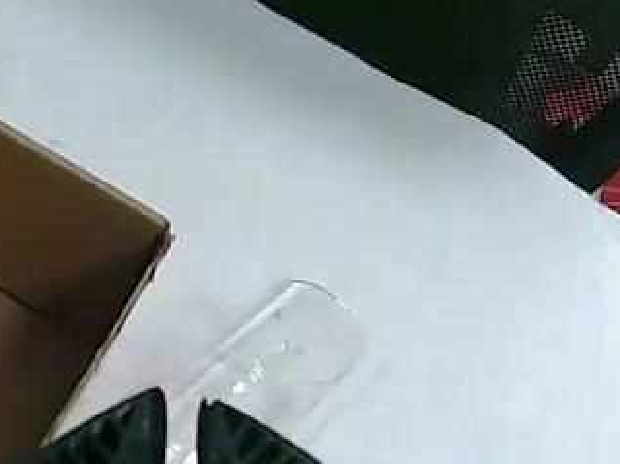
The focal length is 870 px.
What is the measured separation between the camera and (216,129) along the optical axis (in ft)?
1.141

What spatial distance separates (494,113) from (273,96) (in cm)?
20.2

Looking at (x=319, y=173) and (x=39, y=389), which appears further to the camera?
(x=319, y=173)

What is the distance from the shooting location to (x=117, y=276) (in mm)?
223

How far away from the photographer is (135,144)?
1.043ft

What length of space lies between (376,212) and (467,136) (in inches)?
3.90

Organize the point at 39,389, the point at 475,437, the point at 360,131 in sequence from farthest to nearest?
the point at 360,131 → the point at 475,437 → the point at 39,389

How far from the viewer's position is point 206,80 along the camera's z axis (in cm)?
36.9

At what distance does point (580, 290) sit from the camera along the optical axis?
15.07 inches

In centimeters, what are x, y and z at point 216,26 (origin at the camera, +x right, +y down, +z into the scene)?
(-4.3, -9.3, 40.3)

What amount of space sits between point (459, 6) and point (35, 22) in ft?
0.830

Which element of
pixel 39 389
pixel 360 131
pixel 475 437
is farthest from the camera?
pixel 360 131

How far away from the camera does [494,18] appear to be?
1.651 feet

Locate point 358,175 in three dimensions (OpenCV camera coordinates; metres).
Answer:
(0.020, -0.023, 0.369)

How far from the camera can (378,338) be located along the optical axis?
0.303m

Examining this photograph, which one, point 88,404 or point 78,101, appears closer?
point 88,404

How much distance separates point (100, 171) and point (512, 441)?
16.7cm

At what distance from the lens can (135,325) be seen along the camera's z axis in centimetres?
25.7

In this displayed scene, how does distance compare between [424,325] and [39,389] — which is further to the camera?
[424,325]

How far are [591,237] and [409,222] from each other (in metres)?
0.105

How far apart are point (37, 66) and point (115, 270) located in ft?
0.444

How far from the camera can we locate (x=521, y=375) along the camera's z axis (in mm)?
325

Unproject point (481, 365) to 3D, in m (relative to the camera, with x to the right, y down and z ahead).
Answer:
(0.061, 0.048, 0.318)
